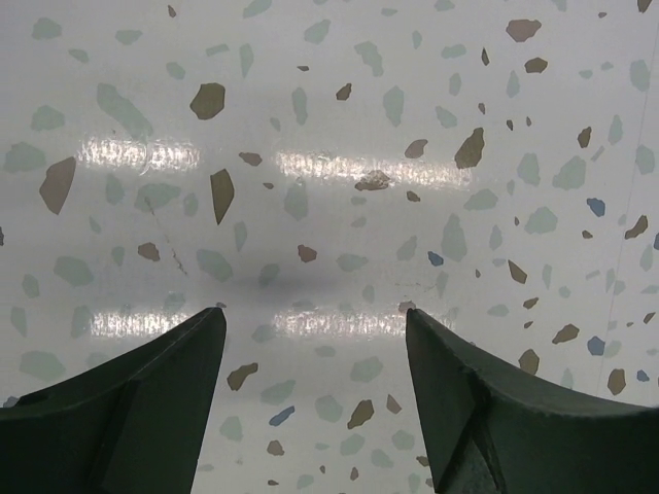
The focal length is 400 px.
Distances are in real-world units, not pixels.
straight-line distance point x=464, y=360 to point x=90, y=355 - 19.0 cm
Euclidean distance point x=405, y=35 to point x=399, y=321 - 15.4 cm
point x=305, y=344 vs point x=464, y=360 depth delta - 12.8 cm
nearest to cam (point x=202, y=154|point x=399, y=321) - Point x=202, y=154
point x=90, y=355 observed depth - 20.1 cm
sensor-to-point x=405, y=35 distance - 20.6 cm
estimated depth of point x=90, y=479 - 6.6 cm
